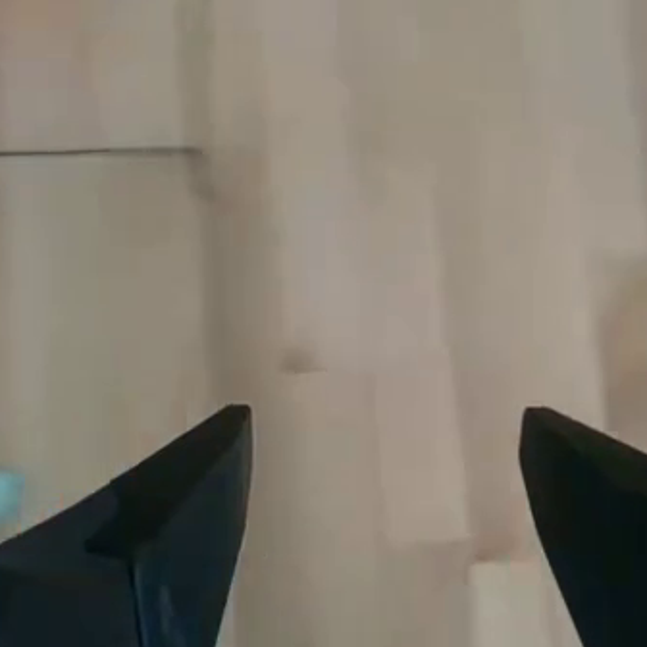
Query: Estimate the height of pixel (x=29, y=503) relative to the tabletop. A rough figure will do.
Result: 0.05 m
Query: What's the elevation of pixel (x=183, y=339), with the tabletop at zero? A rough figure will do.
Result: 0.04 m
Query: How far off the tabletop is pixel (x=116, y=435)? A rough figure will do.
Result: 0.05 m
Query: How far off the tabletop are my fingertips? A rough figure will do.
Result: 0.23 m
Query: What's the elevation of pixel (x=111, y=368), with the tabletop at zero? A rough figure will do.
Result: 0.05 m
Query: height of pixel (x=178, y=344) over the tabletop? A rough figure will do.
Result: 0.05 m
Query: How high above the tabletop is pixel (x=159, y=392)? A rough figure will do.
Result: 0.04 m
